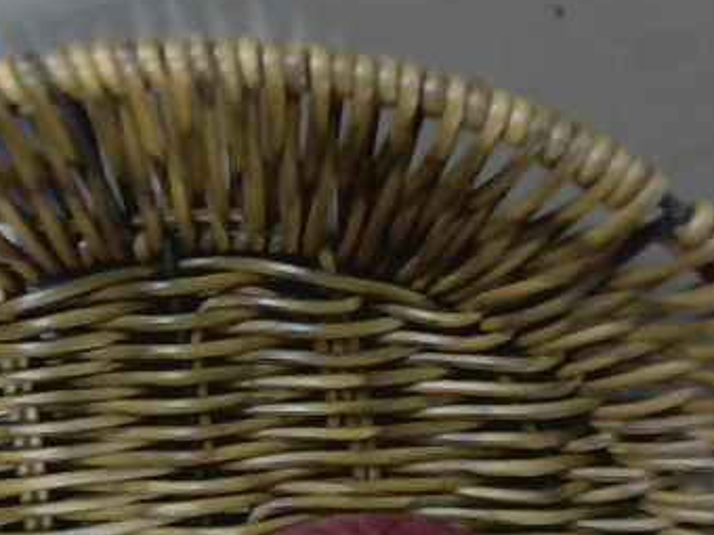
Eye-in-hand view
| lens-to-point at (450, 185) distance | 158 millimeters. |
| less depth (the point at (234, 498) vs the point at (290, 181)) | The point at (290, 181). |
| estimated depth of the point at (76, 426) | 189 millimeters. |
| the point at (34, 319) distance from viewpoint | 184 millimeters. |
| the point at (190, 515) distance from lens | 191 millimeters. |
